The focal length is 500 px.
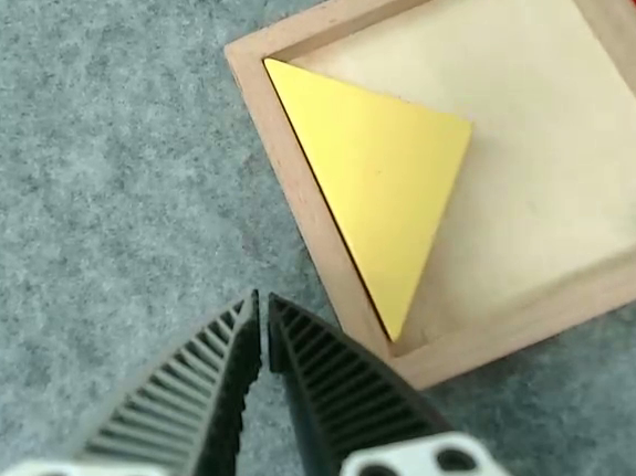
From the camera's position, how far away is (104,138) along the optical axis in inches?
6.11

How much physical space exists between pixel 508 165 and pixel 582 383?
0.061 m

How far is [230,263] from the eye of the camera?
143mm

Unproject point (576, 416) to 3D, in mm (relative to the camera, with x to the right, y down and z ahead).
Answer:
(65, 45, 126)

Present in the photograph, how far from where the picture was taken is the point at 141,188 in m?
0.150

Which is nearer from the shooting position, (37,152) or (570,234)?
(570,234)

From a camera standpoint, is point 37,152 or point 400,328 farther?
point 37,152

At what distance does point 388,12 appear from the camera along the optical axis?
155mm

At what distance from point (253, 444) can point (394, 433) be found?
0.205 feet

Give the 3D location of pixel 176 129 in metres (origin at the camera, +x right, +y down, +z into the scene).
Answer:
(-0.044, -0.033, 0.153)

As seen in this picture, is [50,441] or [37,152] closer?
[50,441]

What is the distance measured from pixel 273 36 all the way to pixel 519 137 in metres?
0.079

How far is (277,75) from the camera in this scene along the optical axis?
15.1 cm

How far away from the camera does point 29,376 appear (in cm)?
14.1

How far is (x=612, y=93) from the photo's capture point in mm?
143

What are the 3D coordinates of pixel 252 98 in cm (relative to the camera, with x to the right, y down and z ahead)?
(-2.0, -4.2, 15.0)

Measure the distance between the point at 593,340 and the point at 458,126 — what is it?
0.066 metres

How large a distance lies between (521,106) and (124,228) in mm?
121

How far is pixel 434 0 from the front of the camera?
154 mm

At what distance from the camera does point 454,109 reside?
14.6 centimetres
